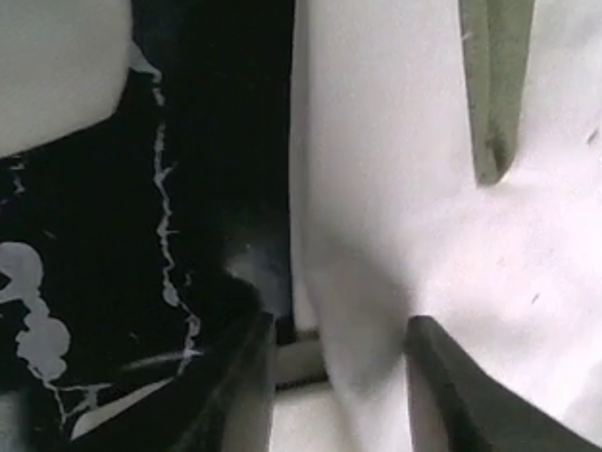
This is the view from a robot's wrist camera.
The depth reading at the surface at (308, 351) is 15.4 centimetres.
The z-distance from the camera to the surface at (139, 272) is 13.4 centimetres.
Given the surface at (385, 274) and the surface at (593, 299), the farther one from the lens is the surface at (593, 299).
